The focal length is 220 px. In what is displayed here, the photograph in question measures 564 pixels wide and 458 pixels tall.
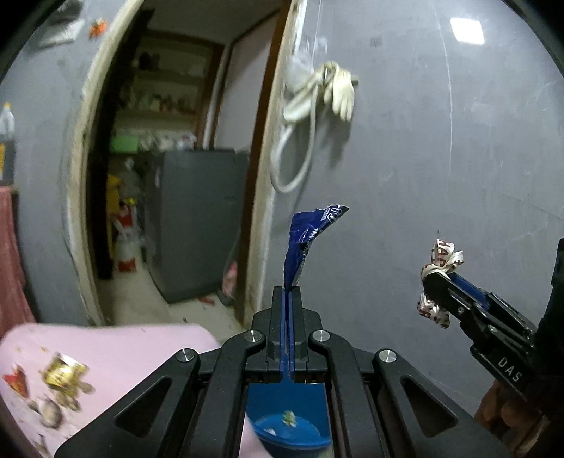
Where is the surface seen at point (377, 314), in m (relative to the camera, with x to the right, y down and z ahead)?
(0.314, 0.257, 0.640)

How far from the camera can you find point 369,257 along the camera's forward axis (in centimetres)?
66.1

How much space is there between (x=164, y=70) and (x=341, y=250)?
6.731ft

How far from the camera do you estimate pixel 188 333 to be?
313 mm

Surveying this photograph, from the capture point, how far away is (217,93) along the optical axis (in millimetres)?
1538

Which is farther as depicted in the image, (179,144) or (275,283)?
(179,144)

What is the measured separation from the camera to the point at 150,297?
3.635 ft

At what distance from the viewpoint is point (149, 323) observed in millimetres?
912

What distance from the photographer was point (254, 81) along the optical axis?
1.138 m

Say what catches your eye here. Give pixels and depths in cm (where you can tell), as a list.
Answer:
- grey cabinet (197, 218): 105.5 cm
- flat blue wrapper (309, 236): 11.0 cm
- hose (312, 126): 69.2 cm
- gold wrapper (65, 370)
- pink table (105, 352)

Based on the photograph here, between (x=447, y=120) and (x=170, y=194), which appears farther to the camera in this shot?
(x=170, y=194)

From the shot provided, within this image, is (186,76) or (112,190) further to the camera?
(186,76)

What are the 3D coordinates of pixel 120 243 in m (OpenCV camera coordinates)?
(-1.169, 0.049, 1.224)

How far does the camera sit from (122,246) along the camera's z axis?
1.237 metres

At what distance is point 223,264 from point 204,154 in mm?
643

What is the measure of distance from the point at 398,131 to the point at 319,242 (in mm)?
494

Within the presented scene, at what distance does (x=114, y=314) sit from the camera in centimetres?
87.0

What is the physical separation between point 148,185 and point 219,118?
0.870 metres
